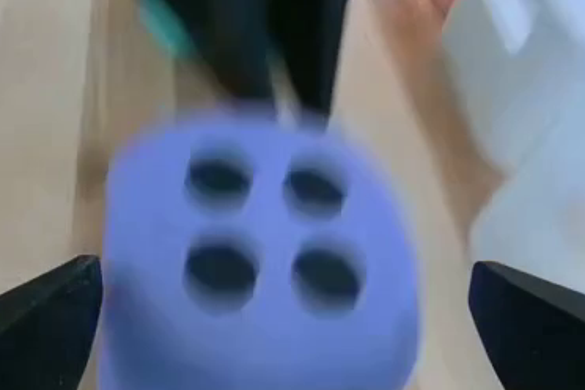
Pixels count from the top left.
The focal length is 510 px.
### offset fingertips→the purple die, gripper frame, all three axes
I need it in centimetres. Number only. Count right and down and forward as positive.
-0.7, +1.1, -0.3

